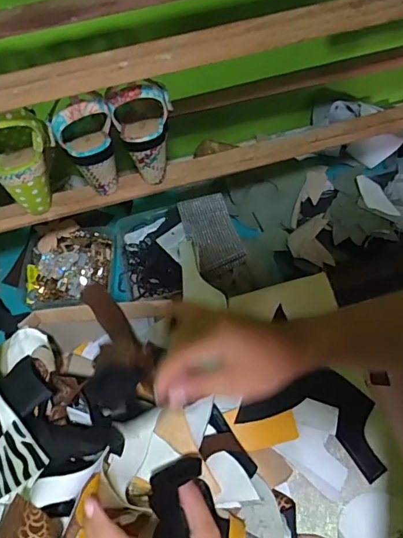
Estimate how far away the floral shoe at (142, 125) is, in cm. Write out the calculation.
Edge pixels: (129, 82), (161, 183)
Actual size parallel to the image plane ≈ 14.2 cm
Size in pixels = √((161 - 129)² + (183 - 82)²) = 106 px
Focal length ≈ 460 px
Distance = focal length × actual size / size in pixels = 460 × 14.2 / 106 = 61.6 cm
